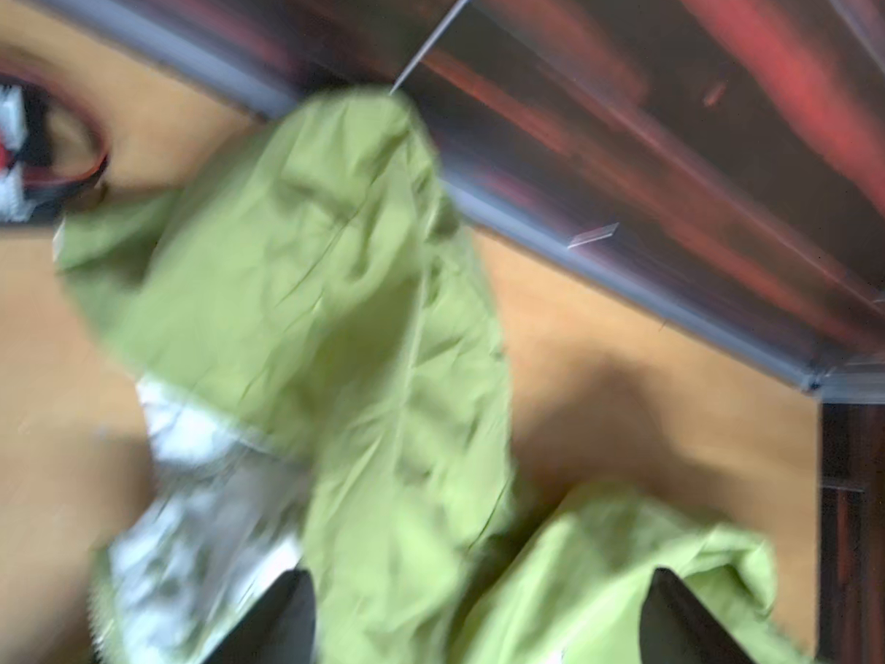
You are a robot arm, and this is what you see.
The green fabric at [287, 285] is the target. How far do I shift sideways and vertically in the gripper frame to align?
The gripper should go 11.1 centimeters left and 3.2 centimeters down.

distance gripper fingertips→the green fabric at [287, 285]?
About 25.1 centimeters straight-line.

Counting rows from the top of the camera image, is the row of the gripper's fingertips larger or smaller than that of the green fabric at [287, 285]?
The row number is larger for the gripper's fingertips.

